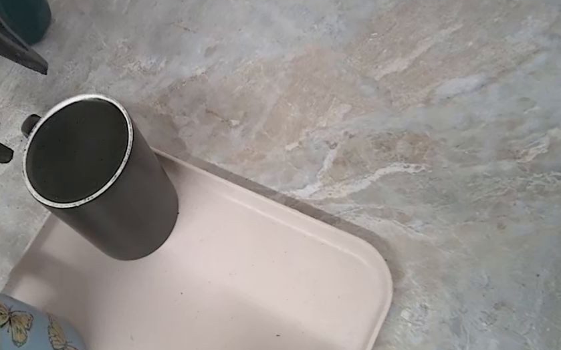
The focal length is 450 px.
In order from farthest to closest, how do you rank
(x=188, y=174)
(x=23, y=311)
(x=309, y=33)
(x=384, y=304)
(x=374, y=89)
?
(x=309, y=33) → (x=374, y=89) → (x=188, y=174) → (x=384, y=304) → (x=23, y=311)

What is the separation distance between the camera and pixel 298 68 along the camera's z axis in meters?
0.409

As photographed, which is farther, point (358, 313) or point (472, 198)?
point (472, 198)

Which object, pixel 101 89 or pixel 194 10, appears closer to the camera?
pixel 101 89

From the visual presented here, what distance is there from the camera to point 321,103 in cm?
39.0

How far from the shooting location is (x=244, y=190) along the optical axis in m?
0.345

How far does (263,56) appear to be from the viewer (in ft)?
1.374

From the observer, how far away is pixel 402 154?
36.2 centimetres

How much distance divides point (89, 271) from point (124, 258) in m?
0.033

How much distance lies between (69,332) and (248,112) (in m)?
0.220

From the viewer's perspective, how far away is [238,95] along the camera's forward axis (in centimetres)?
40.3

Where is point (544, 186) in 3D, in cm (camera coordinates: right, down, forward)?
(17.0, 1.0, 34.2)

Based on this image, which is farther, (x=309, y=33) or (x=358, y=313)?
(x=309, y=33)

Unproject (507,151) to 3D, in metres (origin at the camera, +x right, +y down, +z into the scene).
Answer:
(0.153, -0.012, 0.356)

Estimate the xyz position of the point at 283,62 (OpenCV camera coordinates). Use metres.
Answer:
(-0.002, -0.090, 0.413)

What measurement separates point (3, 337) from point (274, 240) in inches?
7.57

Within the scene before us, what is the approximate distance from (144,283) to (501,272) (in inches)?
9.63

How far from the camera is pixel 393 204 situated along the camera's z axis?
34.5cm

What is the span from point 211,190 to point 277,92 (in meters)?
0.100

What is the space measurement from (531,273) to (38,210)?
37.8 cm

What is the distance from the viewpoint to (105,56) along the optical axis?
44.3 cm

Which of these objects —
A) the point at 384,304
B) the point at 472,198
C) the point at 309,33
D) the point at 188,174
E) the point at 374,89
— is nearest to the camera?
the point at 384,304

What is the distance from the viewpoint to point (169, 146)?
1.271 feet
